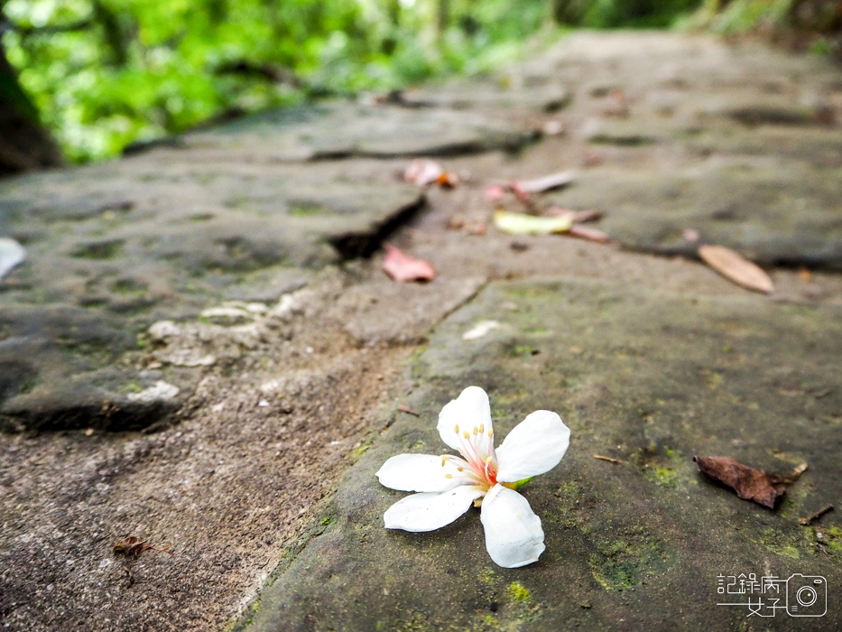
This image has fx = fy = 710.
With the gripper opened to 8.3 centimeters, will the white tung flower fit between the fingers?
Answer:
yes
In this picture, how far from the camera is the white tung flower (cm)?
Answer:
approximately 16.9 centimeters
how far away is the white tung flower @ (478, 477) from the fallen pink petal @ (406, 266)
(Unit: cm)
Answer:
approximately 13.5 centimeters
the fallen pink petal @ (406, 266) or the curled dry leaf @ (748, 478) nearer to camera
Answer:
the curled dry leaf
